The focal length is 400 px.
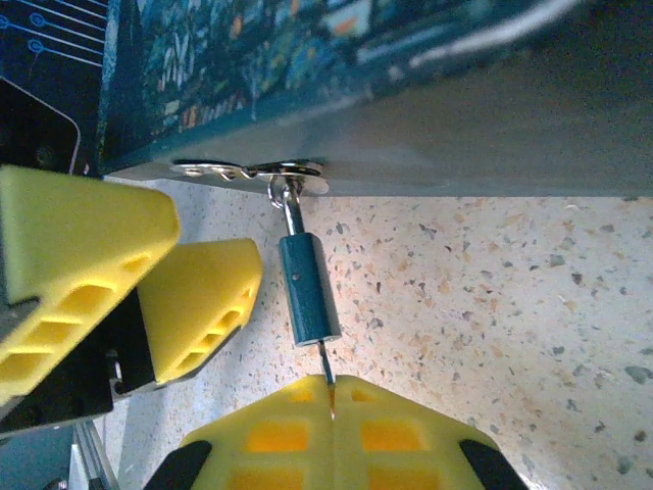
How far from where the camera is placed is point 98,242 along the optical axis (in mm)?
91

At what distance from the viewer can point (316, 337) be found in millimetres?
85

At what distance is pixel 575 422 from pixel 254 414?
0.223 feet

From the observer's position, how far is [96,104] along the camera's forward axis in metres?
0.621

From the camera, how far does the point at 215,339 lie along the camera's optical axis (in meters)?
0.165

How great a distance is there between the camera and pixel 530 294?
0.094m

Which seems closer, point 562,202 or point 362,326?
point 562,202

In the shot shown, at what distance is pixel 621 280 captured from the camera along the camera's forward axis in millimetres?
80

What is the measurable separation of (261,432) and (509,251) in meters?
0.071

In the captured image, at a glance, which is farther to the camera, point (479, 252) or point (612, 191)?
point (479, 252)

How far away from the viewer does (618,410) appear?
0.259 ft

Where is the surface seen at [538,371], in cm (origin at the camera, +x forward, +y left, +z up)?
(9.1, -4.8, -2.8)

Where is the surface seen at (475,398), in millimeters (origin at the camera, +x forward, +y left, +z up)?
(103, -38, -39)

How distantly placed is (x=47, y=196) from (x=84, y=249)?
15 mm

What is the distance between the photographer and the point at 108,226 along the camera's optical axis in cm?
9.4

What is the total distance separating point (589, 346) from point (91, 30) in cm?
75.8

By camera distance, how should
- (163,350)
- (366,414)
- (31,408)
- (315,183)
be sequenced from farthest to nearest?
(163,350)
(31,408)
(315,183)
(366,414)

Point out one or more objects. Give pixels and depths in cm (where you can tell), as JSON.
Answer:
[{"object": "key", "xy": [324, 362]}, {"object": "padlock", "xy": [309, 290], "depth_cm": 8.7}, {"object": "blue painted tin", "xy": [305, 61]}]
